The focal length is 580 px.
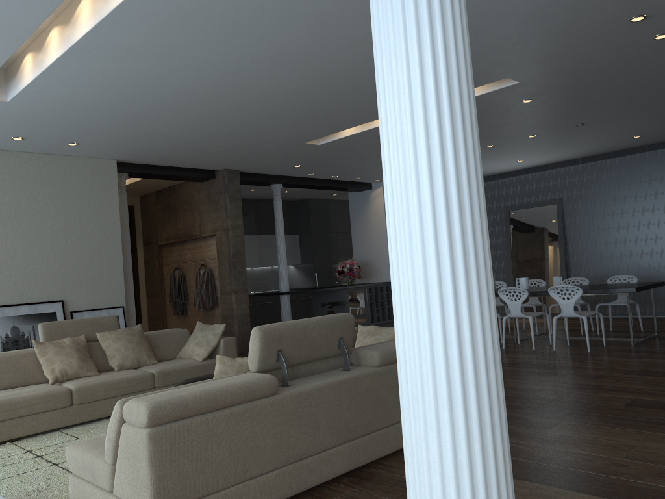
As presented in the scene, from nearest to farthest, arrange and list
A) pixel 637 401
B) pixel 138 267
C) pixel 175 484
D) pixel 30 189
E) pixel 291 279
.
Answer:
pixel 175 484 → pixel 637 401 → pixel 30 189 → pixel 138 267 → pixel 291 279

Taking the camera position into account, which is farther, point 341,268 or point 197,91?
point 341,268

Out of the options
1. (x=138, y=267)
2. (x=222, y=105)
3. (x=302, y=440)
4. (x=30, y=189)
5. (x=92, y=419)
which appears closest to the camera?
(x=302, y=440)

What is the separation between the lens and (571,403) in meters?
4.67

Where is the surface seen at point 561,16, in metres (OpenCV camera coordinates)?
(1.73, -1.76, 4.34)

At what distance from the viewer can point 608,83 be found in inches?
243

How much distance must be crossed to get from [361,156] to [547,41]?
449 cm

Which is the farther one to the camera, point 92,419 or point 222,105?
point 222,105

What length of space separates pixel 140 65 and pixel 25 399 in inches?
116

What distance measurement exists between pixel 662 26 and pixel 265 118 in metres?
3.89

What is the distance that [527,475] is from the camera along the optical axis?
3200 millimetres

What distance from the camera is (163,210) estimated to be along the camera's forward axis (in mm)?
10587

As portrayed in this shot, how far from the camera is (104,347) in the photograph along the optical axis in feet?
19.3

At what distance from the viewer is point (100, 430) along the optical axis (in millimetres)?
4945

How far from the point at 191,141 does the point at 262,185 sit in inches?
128

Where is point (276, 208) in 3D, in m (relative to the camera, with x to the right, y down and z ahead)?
(-1.02, -0.75, 10.45)

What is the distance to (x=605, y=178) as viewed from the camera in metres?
10.5

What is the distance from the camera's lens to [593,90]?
640 centimetres

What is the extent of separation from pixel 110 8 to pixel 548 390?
4.65 metres

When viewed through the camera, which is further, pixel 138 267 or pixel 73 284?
pixel 138 267

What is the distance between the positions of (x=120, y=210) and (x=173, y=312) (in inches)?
109

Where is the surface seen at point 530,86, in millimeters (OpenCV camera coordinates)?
(2082, -1714, 6043)

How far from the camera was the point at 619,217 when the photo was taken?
1037 centimetres
